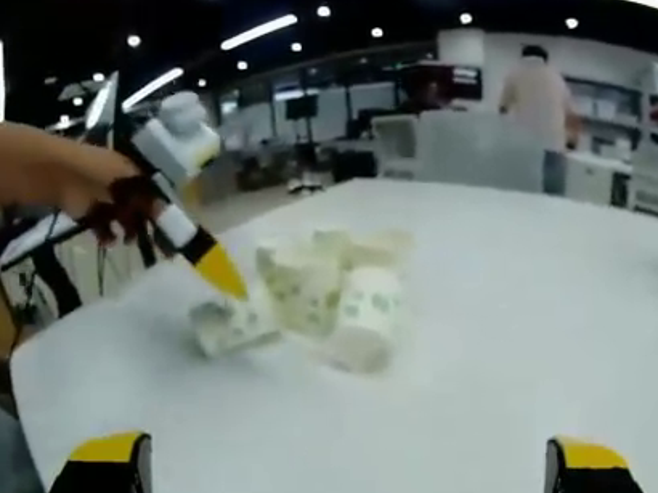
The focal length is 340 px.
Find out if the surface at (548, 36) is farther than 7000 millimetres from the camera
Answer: no
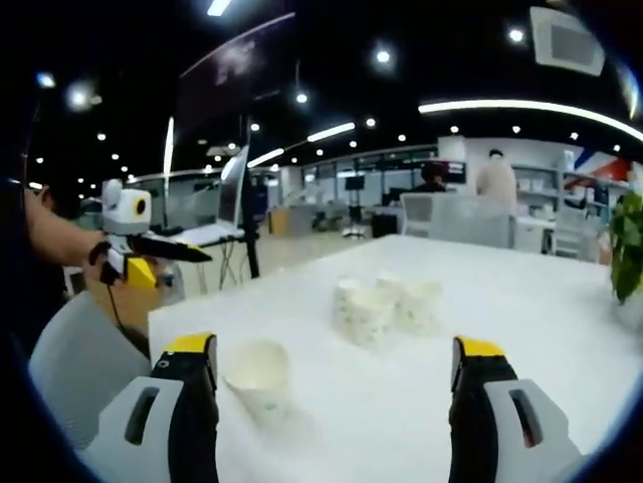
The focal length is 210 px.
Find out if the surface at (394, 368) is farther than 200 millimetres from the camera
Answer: yes
